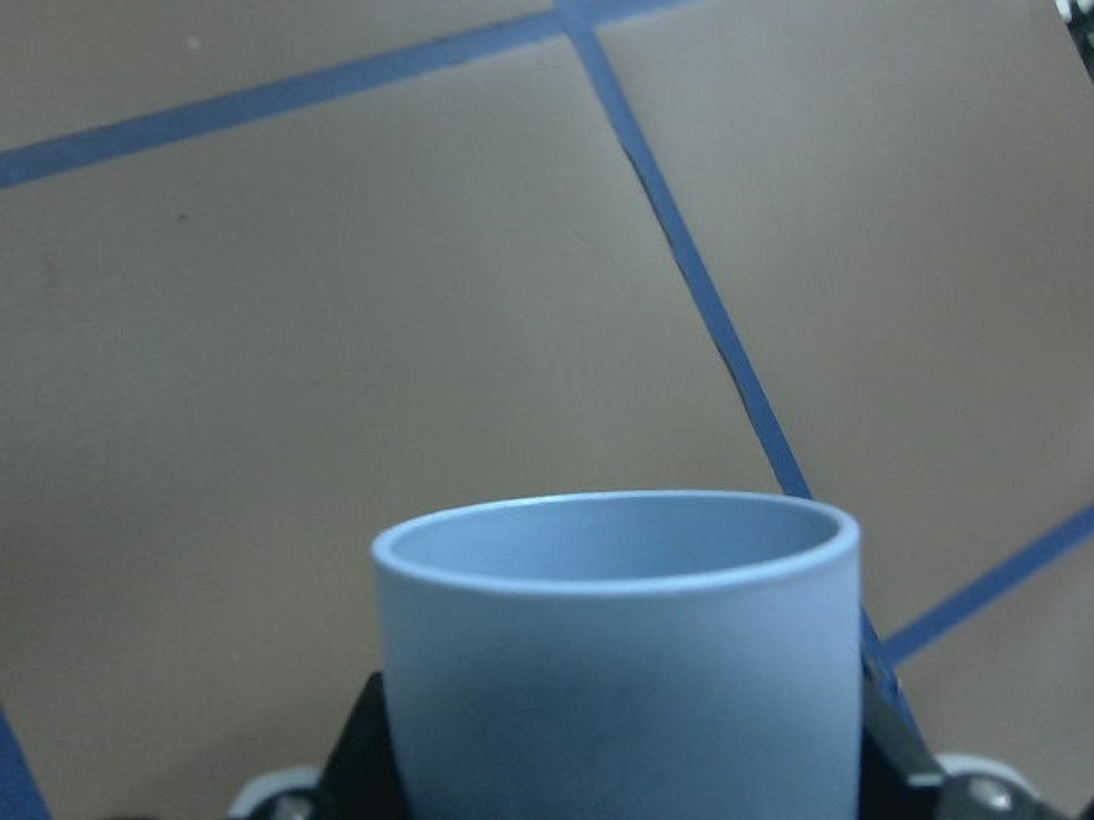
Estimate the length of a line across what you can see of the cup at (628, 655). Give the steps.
Actual span ~ 8.3 cm
Edge pixels: (383, 655), (858, 655)
Span in the image = 858 - 383 = 475 px
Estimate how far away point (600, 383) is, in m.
0.255
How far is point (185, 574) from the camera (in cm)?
20.6
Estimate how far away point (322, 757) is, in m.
0.210
